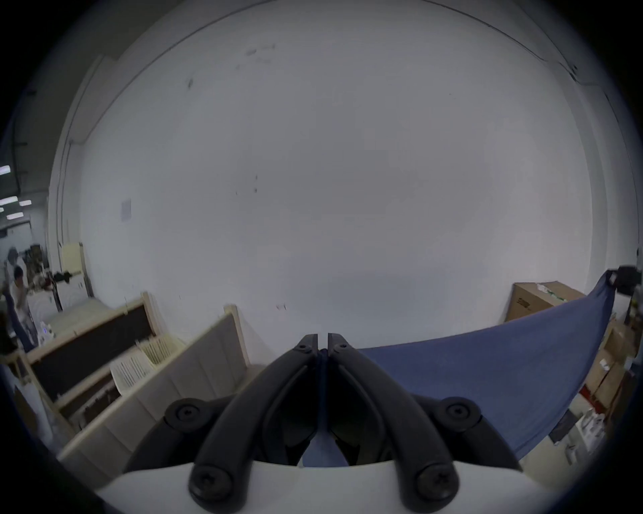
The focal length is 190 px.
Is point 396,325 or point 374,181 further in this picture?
point 396,325

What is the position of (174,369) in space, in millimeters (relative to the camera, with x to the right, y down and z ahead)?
(-518, 395, 459)

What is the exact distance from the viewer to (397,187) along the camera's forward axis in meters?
0.705

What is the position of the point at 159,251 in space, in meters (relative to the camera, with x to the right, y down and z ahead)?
(-1.039, -0.039, 0.934)

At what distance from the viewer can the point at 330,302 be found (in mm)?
850

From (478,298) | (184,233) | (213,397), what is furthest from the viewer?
(184,233)

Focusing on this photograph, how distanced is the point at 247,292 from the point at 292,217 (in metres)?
0.440

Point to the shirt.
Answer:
(494, 375)

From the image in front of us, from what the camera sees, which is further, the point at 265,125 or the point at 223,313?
the point at 223,313

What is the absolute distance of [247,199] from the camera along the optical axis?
804 mm

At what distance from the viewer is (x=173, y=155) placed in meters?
0.791

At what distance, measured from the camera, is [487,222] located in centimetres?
65.3

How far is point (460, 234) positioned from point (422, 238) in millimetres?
193

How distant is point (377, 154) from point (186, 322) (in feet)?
4.754

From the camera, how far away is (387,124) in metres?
0.649

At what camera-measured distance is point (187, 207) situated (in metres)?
0.849

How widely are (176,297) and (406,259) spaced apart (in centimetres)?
134.2

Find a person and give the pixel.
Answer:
[18,287]

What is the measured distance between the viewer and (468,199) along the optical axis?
2.145 feet
